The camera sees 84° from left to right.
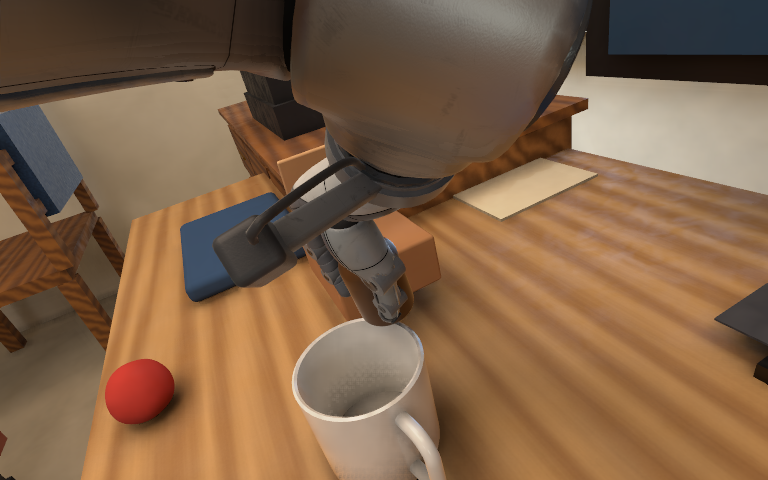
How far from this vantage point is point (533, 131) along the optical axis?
0.776 metres

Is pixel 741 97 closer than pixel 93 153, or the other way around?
pixel 741 97

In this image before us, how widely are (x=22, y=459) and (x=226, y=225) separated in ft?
4.758

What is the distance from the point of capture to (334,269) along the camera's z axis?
34.1 cm

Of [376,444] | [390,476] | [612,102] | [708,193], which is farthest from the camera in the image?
[612,102]

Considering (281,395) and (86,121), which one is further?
(86,121)

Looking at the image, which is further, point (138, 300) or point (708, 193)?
point (138, 300)

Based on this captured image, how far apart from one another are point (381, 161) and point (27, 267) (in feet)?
6.464

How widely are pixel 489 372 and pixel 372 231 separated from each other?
0.234 m

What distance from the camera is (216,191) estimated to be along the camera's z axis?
3.577ft

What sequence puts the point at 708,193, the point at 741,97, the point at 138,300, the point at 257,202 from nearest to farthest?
the point at 708,193 < the point at 138,300 < the point at 257,202 < the point at 741,97

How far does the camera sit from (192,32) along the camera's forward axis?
68mm

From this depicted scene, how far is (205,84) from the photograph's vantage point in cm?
223.2

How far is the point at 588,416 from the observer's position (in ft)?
1.144

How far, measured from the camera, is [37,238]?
4.695 feet

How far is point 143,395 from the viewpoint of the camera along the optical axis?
429 mm

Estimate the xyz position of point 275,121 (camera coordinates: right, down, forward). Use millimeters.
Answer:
(-261, -285, 1017)

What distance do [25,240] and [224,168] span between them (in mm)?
963

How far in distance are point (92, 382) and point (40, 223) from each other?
74.6cm

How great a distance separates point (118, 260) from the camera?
217.7 cm

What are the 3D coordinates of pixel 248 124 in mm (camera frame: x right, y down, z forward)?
(-414, -353, 1295)

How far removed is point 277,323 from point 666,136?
4.892ft

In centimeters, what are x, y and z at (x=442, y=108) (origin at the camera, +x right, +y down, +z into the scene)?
(1.6, -3.6, 11.7)
